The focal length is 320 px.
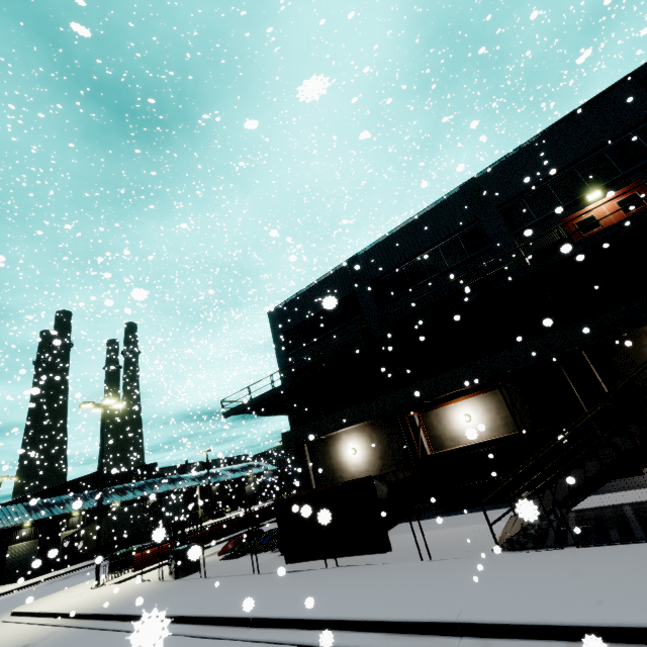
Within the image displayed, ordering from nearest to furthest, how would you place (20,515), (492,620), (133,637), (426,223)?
(133,637)
(492,620)
(426,223)
(20,515)

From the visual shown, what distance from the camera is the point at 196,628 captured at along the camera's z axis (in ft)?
27.2

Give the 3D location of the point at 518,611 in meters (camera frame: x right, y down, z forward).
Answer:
(2.92, 4.31, 4.85)

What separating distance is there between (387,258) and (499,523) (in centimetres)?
1470

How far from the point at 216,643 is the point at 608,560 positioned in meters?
8.19

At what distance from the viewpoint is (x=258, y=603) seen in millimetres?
8312

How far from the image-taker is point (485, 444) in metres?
13.6

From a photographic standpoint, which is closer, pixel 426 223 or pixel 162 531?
pixel 162 531

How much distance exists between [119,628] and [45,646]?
2920 mm

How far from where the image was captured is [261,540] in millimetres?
16938

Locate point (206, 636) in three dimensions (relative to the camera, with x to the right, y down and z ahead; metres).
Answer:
(-2.79, 7.47, 7.72)

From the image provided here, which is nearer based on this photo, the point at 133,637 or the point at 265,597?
the point at 133,637

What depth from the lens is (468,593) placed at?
5867mm

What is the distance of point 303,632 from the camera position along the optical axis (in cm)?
655

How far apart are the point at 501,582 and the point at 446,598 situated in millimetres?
1067

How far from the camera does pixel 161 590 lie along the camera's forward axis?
12.5 meters

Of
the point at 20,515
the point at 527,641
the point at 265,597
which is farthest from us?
the point at 20,515

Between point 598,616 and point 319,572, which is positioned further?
point 319,572

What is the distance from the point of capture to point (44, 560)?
39438 mm

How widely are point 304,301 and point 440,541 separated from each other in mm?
17164

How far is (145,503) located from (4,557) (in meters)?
15.8

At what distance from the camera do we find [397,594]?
21.6ft

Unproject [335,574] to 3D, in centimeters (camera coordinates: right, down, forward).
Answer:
(32, 690, 889)
